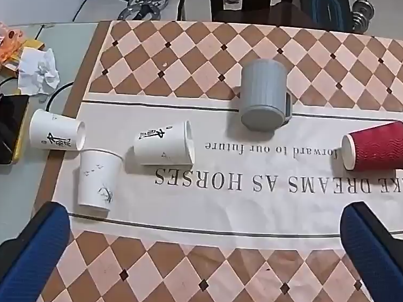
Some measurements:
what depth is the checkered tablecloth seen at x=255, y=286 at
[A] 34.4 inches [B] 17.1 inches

B

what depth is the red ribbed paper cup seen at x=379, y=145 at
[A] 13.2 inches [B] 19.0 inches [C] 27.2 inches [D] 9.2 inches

B

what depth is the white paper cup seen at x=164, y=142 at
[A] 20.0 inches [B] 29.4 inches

A

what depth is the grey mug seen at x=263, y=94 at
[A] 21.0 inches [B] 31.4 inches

A

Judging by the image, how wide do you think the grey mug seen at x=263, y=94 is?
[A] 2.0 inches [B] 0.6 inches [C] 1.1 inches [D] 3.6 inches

D

